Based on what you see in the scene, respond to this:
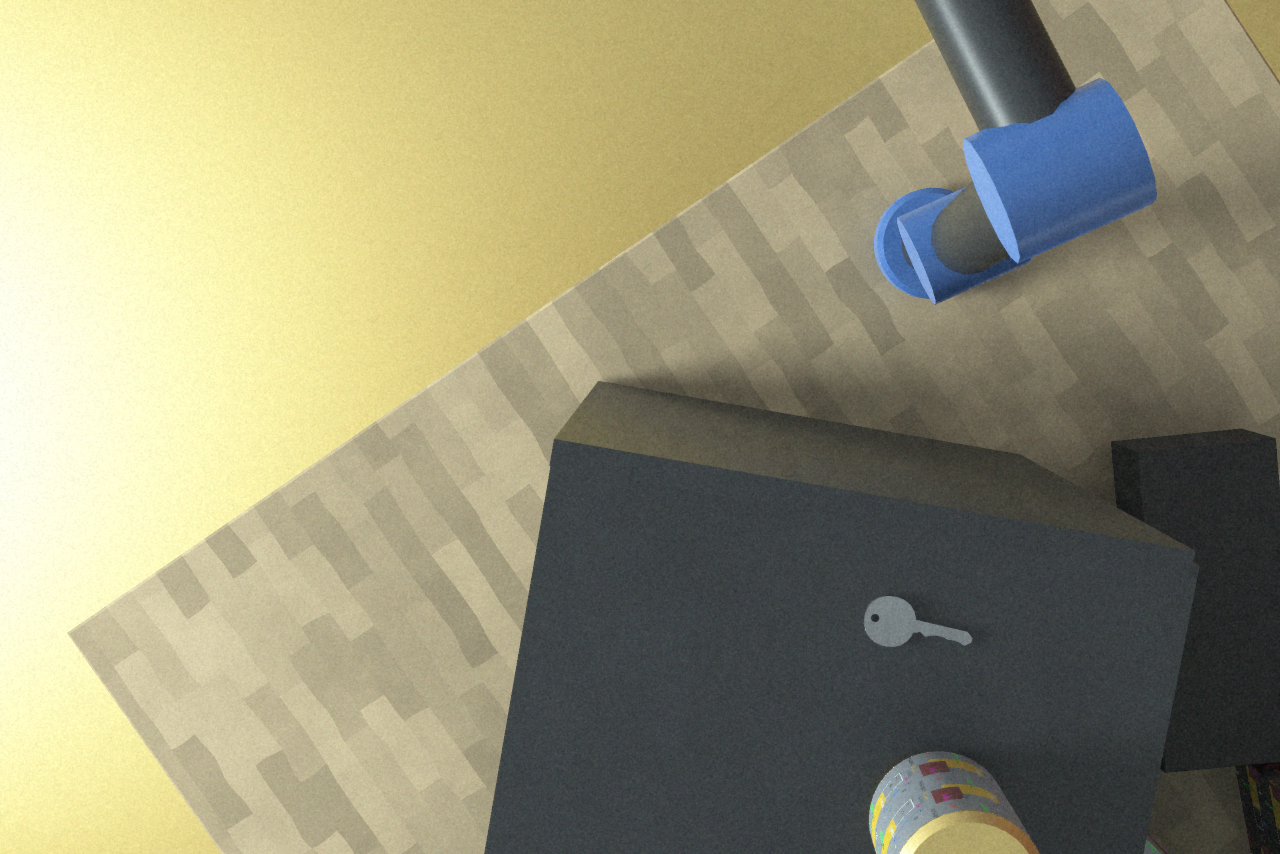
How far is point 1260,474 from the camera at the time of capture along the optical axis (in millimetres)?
1466

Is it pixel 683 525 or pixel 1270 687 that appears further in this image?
pixel 1270 687

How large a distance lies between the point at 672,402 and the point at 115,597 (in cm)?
115.7

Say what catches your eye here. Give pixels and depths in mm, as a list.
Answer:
- key (903,623): 1029 mm

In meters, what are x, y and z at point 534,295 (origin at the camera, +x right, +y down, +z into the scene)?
(-0.116, -0.145, 2.389)

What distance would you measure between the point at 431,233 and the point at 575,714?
1407 millimetres

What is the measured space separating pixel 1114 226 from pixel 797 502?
0.609 meters

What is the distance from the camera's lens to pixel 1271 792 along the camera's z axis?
57.94 inches

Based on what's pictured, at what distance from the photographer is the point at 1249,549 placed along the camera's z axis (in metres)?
1.470

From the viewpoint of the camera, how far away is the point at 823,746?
103.7 centimetres

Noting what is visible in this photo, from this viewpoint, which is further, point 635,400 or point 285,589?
point 285,589

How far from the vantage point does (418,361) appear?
2397mm

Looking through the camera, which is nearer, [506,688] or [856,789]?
[856,789]

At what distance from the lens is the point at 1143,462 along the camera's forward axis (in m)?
1.467

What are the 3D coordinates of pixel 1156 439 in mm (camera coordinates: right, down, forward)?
(367, 9, 1538)

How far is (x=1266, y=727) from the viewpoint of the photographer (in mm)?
1478

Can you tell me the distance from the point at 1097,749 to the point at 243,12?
5.277 feet

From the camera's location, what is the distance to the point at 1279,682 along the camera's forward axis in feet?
4.842
